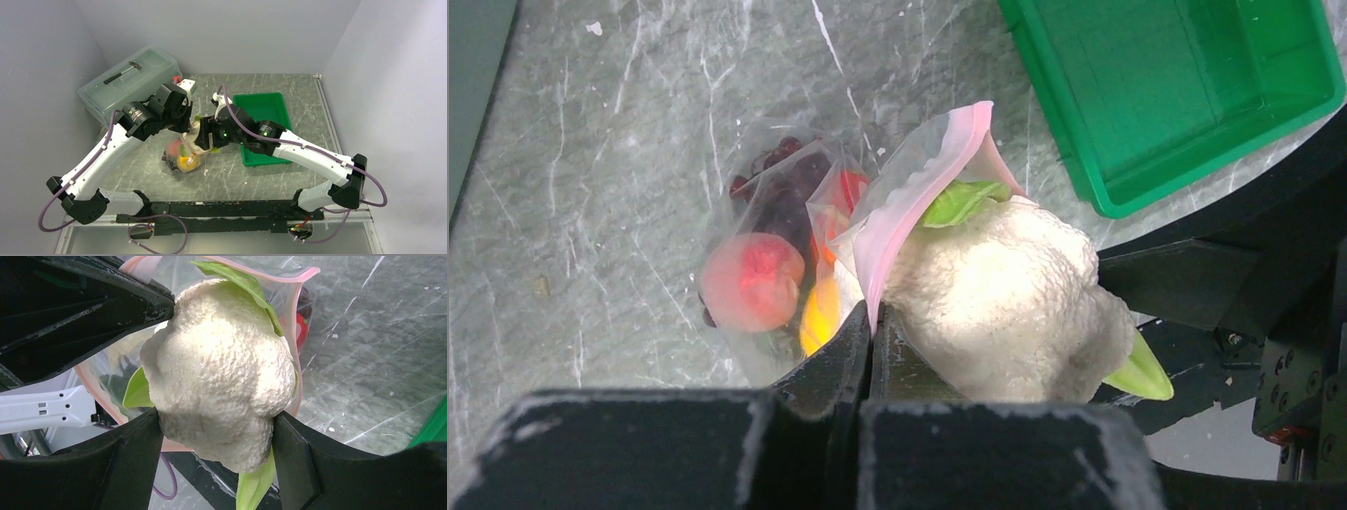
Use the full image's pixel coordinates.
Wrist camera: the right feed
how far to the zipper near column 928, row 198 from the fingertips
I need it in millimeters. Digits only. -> 40
